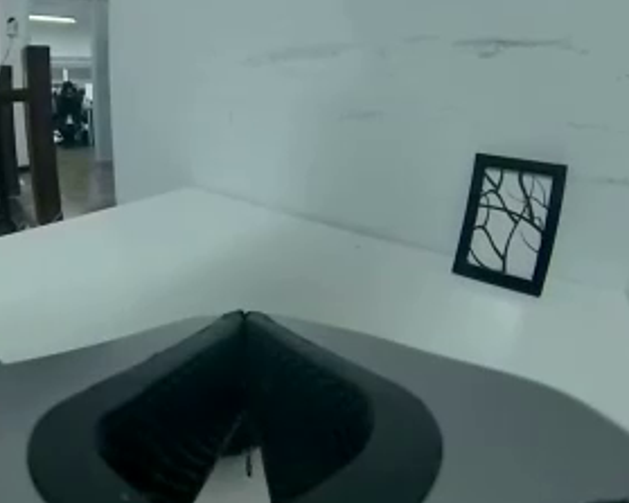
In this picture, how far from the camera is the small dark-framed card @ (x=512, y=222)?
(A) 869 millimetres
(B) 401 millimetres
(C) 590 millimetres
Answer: B
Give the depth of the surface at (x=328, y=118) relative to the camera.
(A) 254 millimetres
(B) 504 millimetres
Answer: B
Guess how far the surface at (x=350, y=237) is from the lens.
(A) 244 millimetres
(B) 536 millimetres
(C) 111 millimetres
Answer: B
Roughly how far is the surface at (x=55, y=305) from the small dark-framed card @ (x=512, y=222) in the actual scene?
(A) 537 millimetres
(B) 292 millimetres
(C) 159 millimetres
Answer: A
